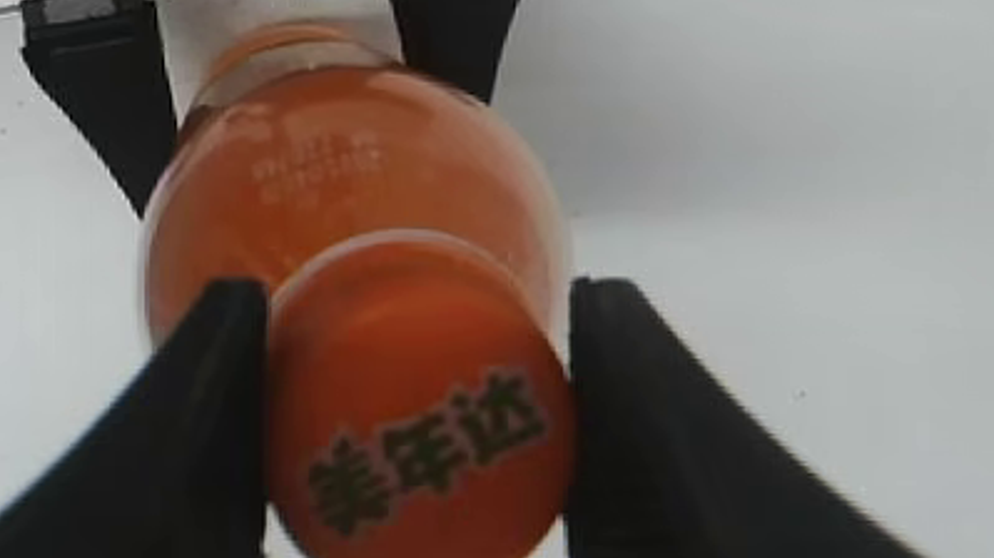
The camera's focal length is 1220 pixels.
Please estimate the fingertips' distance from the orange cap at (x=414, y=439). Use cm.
1.4cm
